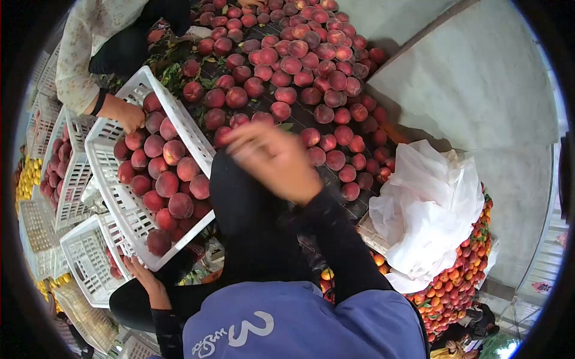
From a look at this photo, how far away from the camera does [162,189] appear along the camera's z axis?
43.7 cm

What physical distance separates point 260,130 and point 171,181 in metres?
0.406

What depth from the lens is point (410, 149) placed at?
556 millimetres

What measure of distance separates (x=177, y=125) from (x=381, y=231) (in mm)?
697

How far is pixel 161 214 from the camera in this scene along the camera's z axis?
1.476ft

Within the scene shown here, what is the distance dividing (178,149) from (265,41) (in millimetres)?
551

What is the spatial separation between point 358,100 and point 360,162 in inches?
10.88

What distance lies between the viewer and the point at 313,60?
614mm

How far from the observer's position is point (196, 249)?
601mm

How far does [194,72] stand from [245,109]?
317mm

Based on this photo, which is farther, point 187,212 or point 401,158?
point 401,158

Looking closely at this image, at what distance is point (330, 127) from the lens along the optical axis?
0.780 meters

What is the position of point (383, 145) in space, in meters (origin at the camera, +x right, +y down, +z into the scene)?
(0.411, -0.150, 0.759)

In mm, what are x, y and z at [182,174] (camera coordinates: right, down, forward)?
(-326, -10, 472)

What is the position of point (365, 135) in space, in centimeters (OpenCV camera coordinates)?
(32.3, -18.8, 75.4)

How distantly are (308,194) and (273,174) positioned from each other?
0.184 ft

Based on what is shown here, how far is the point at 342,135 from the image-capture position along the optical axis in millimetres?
712

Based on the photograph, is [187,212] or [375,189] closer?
[187,212]

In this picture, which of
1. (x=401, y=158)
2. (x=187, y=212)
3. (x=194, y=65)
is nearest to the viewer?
(x=187, y=212)

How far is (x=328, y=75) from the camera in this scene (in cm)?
63.1

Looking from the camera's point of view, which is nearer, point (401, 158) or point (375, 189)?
point (401, 158)

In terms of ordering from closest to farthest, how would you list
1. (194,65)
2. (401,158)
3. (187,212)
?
(187,212) → (401,158) → (194,65)

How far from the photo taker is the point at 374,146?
76.5 centimetres
